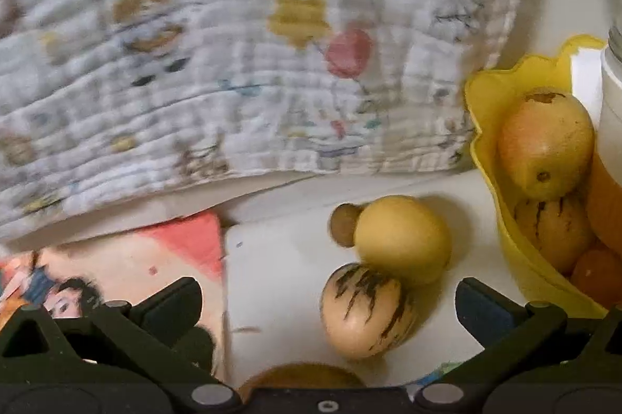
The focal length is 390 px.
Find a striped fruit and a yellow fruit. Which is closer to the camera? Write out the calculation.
Striped fruit: at (366, 313), depth ≈ 19.0 cm
Yellow fruit: at (403, 239), depth ≈ 21.1 cm
Compare the depths: 19.0 < 21.1
Closer to the camera: striped fruit
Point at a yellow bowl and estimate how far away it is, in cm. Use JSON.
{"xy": [482, 118], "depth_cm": 19.6}
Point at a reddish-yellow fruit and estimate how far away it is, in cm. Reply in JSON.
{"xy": [544, 144], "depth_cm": 17.2}
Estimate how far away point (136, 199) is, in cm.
25.3
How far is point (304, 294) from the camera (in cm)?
25.3
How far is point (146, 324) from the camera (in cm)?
8.6
